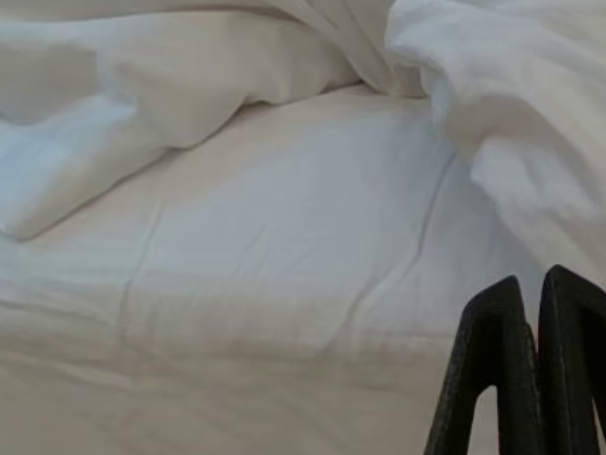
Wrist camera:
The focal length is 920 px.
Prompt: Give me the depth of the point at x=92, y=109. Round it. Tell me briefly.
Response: About 0.47 m from the camera.

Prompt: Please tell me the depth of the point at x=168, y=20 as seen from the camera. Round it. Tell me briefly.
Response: I'd estimate 0.47 m.

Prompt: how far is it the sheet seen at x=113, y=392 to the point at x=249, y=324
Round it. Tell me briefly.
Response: Estimated: 0.09 m.

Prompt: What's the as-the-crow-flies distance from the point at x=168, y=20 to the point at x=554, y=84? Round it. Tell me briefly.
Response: The distance is about 0.24 m.

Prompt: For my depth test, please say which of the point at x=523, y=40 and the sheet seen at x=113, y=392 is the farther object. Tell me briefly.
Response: The sheet seen at x=113, y=392 sits farther back.

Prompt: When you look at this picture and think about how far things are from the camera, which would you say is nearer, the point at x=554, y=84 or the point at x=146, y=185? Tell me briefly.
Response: I'd say the point at x=554, y=84.

